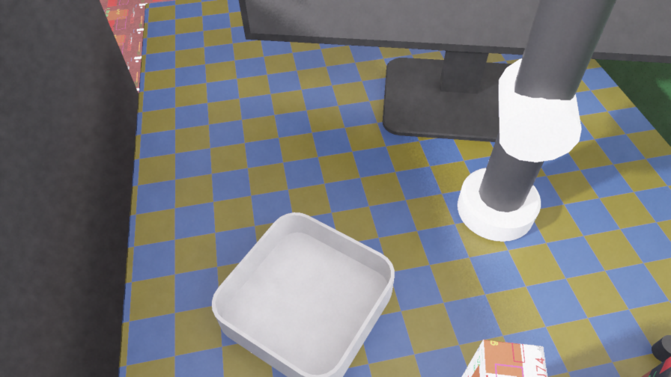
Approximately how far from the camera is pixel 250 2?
64.3 centimetres

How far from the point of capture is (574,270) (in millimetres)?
556

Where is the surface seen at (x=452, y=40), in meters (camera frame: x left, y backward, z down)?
(-0.156, -0.654, -0.197)

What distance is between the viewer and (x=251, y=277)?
55.2cm

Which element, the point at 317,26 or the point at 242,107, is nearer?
the point at 317,26

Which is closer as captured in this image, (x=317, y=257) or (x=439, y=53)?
(x=317, y=257)

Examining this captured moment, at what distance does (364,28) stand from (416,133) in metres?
0.159

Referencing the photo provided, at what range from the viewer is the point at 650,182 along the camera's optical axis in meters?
0.634

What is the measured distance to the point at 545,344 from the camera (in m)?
0.503

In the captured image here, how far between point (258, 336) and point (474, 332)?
22.4 cm

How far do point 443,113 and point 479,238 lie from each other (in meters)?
0.208

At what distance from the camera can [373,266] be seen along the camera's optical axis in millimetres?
550

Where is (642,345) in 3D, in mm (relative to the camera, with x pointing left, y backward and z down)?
(-313, -501, 161)

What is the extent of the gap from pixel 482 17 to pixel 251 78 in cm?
35.6

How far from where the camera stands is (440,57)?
0.801 meters

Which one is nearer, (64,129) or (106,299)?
(64,129)

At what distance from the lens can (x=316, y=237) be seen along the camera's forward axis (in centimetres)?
57.9
